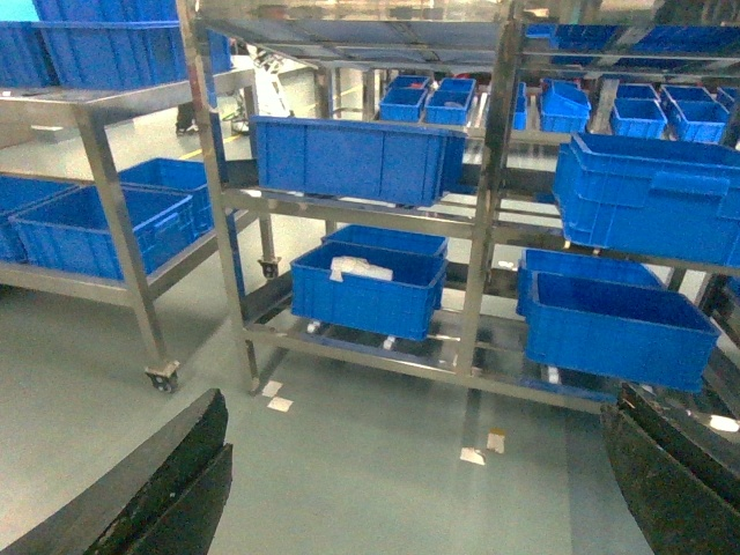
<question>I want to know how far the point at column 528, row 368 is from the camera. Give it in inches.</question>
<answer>56.4 inches</answer>
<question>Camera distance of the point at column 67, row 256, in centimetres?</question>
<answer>138.1 centimetres</answer>
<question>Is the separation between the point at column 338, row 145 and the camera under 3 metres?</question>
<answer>Yes</answer>
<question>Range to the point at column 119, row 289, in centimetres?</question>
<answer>133.4 centimetres</answer>
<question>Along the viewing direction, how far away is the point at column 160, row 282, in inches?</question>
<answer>54.3 inches</answer>
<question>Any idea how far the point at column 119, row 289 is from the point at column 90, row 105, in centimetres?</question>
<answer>50.5 centimetres</answer>
